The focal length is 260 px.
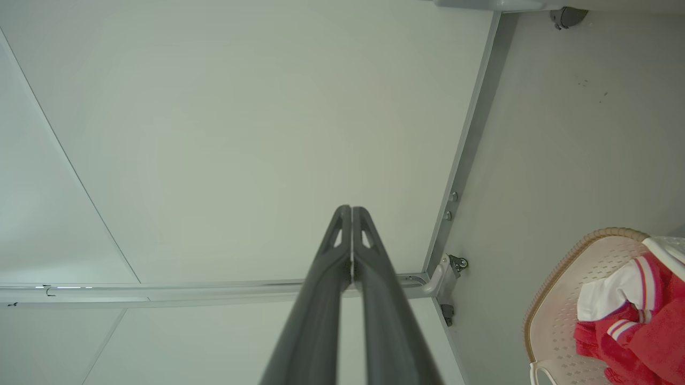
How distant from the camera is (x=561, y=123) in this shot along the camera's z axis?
0.53 m

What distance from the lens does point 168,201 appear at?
0.83 metres

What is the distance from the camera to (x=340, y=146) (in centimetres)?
78.1

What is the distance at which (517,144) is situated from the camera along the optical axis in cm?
65.1

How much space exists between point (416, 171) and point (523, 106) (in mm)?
328

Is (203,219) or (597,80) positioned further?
(203,219)

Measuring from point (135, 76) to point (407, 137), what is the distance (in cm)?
73.6

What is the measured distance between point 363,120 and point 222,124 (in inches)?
15.39

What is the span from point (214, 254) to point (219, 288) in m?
0.15

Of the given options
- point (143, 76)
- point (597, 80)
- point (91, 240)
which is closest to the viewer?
point (597, 80)

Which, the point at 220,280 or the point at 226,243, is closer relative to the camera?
the point at 226,243

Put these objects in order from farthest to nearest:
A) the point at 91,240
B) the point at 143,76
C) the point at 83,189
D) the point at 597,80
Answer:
1. the point at 91,240
2. the point at 83,189
3. the point at 143,76
4. the point at 597,80

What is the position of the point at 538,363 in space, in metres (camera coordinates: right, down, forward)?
(0.332, 0.292, 0.427)

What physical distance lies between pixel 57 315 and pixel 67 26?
2.996 ft

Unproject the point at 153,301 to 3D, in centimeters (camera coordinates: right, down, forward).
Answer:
(-67.5, 39.7, 92.0)

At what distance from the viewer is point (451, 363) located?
0.79 meters

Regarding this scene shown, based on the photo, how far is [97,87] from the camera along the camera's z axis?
0.64 metres

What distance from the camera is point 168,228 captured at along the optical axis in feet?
2.92

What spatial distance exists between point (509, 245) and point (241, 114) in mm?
802

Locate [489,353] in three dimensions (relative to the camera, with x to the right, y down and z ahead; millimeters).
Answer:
(450, 495, 784)

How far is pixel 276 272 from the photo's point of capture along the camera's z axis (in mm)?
1042

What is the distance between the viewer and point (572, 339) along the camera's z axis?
0.42 metres

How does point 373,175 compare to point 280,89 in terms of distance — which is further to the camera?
point 373,175
